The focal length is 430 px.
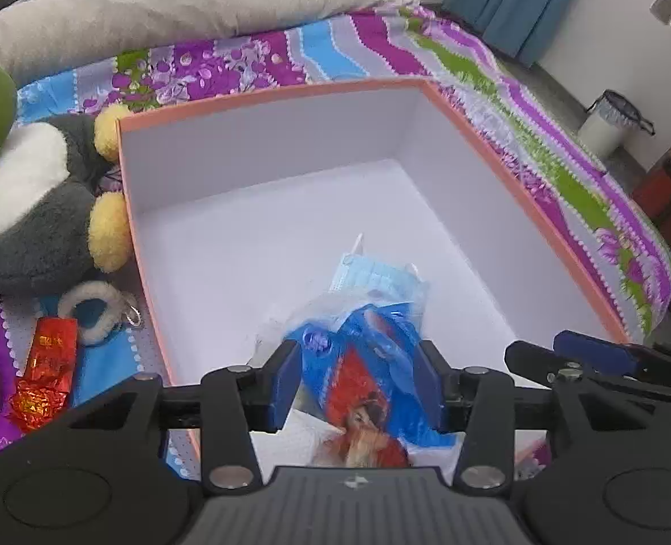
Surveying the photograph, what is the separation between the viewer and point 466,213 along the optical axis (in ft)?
1.351

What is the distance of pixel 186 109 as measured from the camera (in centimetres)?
31.4

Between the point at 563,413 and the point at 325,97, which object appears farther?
the point at 325,97

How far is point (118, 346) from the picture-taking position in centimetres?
31.6

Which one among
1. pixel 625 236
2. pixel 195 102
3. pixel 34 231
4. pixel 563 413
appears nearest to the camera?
pixel 563 413

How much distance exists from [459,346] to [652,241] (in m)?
0.445

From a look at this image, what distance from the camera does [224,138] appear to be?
358 mm

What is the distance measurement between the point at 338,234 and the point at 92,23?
0.414 meters

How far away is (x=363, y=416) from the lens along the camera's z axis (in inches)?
11.73

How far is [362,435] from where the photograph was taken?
11.05 inches

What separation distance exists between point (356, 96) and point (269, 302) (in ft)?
0.689

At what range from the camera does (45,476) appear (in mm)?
53

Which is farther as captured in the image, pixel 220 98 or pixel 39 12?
pixel 39 12

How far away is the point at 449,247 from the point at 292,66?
330 millimetres

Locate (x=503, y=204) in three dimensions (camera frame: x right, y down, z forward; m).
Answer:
(0.151, -0.060, 0.361)

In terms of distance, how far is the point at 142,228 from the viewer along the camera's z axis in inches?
14.71

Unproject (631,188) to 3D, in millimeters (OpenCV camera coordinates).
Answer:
(1352, -369, 1589)

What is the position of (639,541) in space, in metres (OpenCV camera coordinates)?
(0.041, 0.038, 0.038)

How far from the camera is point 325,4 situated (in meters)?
0.608

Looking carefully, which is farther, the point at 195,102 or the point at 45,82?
the point at 45,82

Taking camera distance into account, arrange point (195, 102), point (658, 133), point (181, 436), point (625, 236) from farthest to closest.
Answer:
point (658, 133), point (625, 236), point (195, 102), point (181, 436)

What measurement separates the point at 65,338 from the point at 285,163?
26.7 cm

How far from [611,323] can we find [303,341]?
9.46 inches
